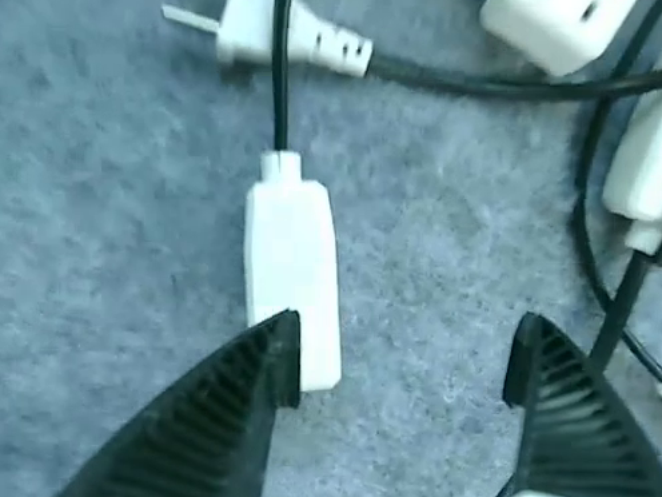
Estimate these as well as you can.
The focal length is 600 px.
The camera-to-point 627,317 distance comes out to 0.17m.
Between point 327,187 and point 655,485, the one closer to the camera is point 655,485.
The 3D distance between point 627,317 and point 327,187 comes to 0.09m.
